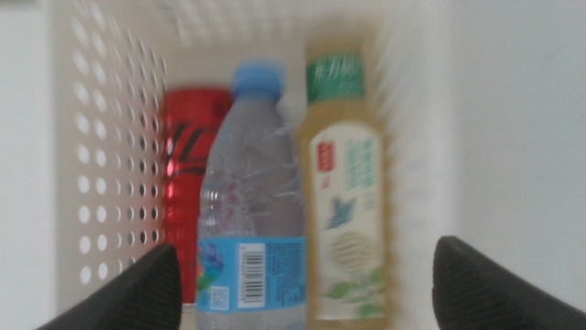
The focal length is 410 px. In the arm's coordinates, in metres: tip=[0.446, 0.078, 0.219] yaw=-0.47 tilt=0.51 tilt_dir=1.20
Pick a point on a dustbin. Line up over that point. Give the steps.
Dustbin: pixel (109, 165)
Where the gripper would land: (317, 241)
Offset right in the picture ≈ -0.123 m
Offset up in the picture ≈ 0.052 m
Picture right, in the arm's axes = (cos(yaw), sin(yaw)) = (cos(-0.47), sin(-0.47)) = (0.892, -0.453)
Picture up, in the arm's axes = (-sin(yaw), cos(yaw)) = (0.453, 0.892)
Move = offset right * picture right + offset up * picture up = -0.123 * (0.892, -0.453) + 0.052 * (0.453, 0.892) = (-0.086, 0.102) m
Goal = tip + move = (0.446, 0.078) + (-0.086, 0.102) = (0.360, 0.180) m
Distance to move = sqrt((-0.086)^2 + 0.102^2) = 0.133 m
Lined up to begin with (within 0.02 m)? 0.133 >= 0.02, so no
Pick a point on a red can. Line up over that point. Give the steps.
Red can: pixel (188, 202)
Where the gripper would land: (317, 241)
Offset right in the picture ≈ -0.089 m
Offset up in the picture ≈ 0.030 m
Picture right, in the arm's axes = (cos(yaw), sin(yaw)) = (cos(-0.47), sin(-0.47)) = (0.892, -0.453)
Picture up, in the arm's axes = (-sin(yaw), cos(yaw)) = (0.453, 0.892)
Move = offset right * picture right + offset up * picture up = -0.089 * (0.892, -0.453) + 0.030 * (0.453, 0.892) = (-0.066, 0.067) m
Goal = tip + move = (0.446, 0.078) + (-0.066, 0.067) = (0.380, 0.145) m
Distance to move = sqrt((-0.066)^2 + 0.067^2) = 0.094 m
Lined up to begin with (within 0.02 m)? 0.094 >= 0.02, so no
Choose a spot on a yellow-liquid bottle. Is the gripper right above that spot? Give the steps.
Yellow-liquid bottle: pixel (346, 211)
Where the gripper would land: (317, 241)
Offset right in the picture ≈ 0.018 m
Offset up in the picture ≈ 0.017 m
Picture right, in the arm's axes = (cos(yaw), sin(yaw)) = (cos(-0.47), sin(-0.47)) = (0.892, -0.453)
Picture up, in the arm's axes = (-sin(yaw), cos(yaw)) = (0.453, 0.892)
Move = offset right * picture right + offset up * picture up = 0.018 * (0.892, -0.453) + 0.017 * (0.453, 0.892) = (0.024, 0.007) m
Goal = tip + move = (0.446, 0.078) + (0.024, 0.007) = (0.470, 0.085) m
Distance to move = sqrt(0.024^2 + 0.007^2) = 0.025 m
Lined up (within 0.02 m)? 0.025 >= 0.02, so no
